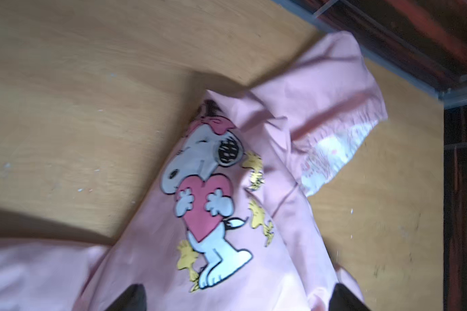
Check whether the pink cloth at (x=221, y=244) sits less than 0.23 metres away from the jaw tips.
Yep
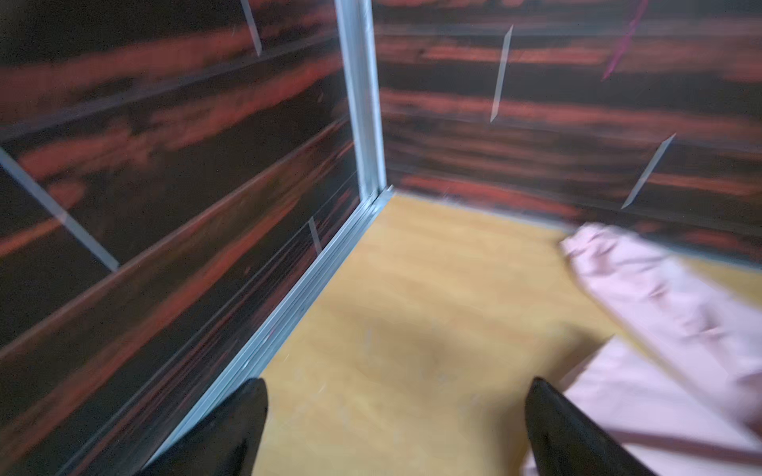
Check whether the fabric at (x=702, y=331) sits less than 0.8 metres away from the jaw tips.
Yep
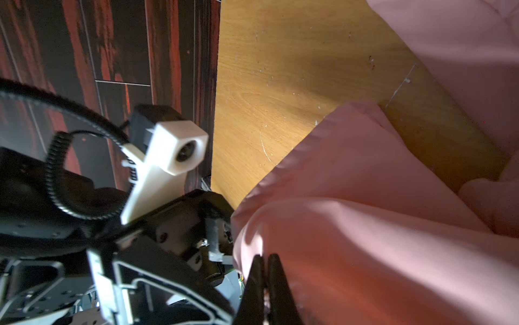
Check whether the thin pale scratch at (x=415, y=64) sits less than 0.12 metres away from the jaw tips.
Nope
